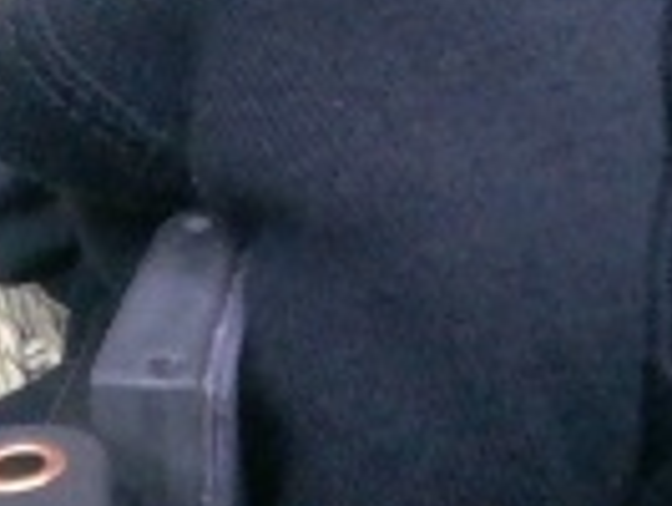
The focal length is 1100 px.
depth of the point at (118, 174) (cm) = 11
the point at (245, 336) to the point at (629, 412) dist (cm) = 3
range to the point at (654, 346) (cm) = 9
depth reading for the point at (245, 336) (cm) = 9
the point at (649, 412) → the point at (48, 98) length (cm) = 6
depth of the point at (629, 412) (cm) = 8
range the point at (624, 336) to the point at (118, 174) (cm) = 5
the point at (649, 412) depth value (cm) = 9
